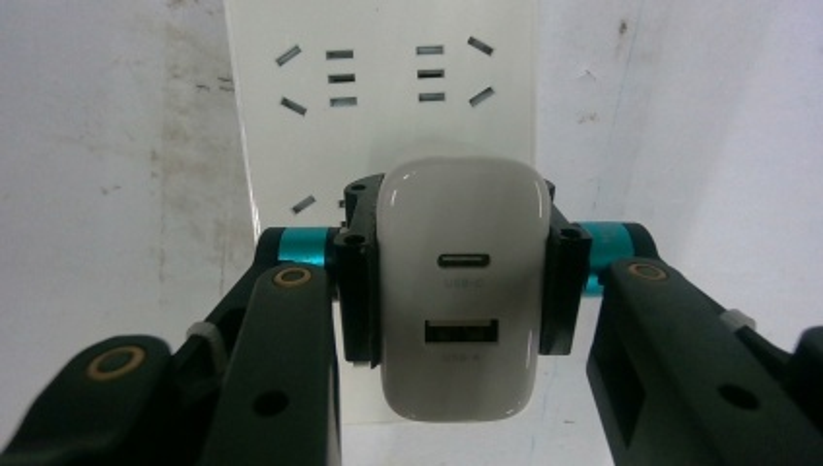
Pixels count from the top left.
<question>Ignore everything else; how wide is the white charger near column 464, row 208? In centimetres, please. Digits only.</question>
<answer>3.4</answer>
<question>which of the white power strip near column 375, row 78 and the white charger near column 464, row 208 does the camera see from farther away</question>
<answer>white power strip</answer>
